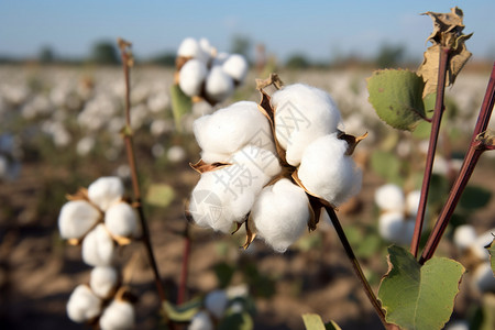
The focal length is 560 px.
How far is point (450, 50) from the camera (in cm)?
24.4
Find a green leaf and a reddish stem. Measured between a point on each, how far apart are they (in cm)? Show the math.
Green leaf: at (397, 98), depth ≈ 26.6 cm
Reddish stem: at (430, 149), depth ≈ 24.7 cm
Gap in the image plane ≈ 2.6 cm
Depth gap = 26.6 − 24.7 = 1.9 cm
Distance = √(gap in the image plane² + depth gap²) = √(2.6² + 1.9²) = 3.2 cm
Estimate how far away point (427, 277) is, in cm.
23.9
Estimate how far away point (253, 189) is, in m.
0.24
